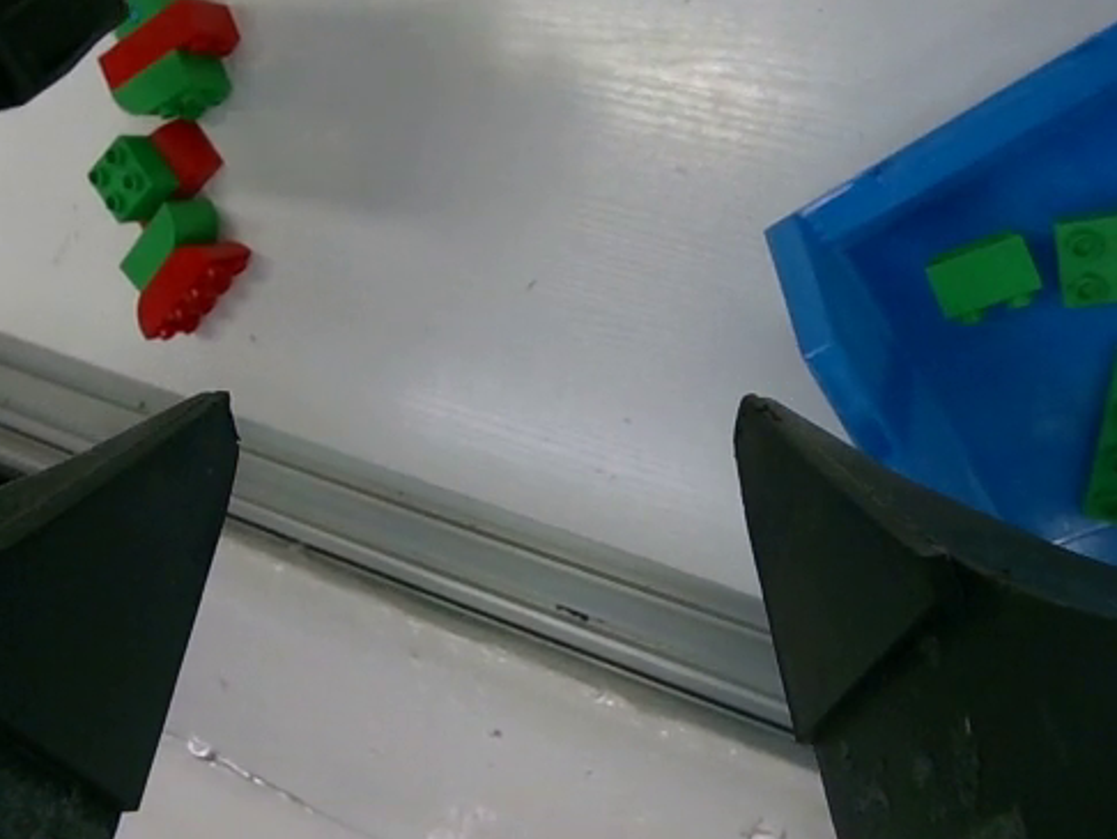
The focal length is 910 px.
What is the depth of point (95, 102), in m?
0.490
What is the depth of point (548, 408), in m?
0.409
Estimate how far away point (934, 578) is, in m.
0.079
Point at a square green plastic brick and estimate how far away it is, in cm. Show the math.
Pixel: (132, 175)
Endpoints: (108, 148), (155, 208)
Apparent size = sqrt((155 - 108)^2 + (208 - 148)^2) = 76 px
Actual size: about 3.7 cm
Depth = focal length * actual size / apparent size = 910 * 3.7 / 76 = 44.3 cm
